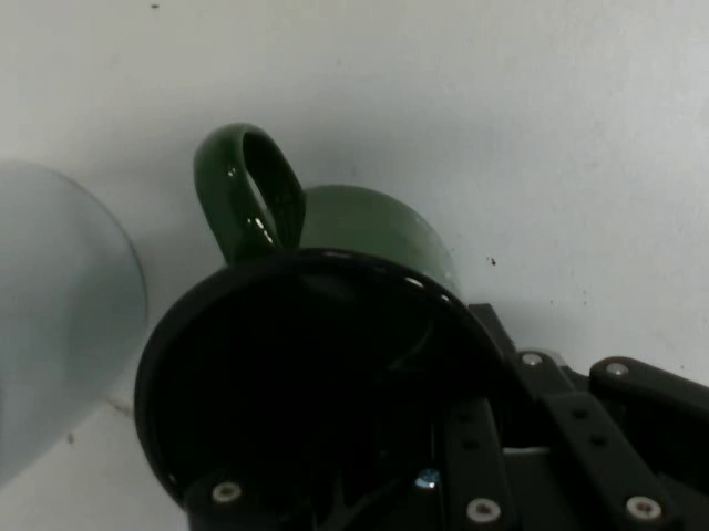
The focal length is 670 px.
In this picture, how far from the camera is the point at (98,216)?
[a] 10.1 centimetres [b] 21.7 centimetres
b
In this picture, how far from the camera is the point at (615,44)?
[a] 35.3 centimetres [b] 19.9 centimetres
b
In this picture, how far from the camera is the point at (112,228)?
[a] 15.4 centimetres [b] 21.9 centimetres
b
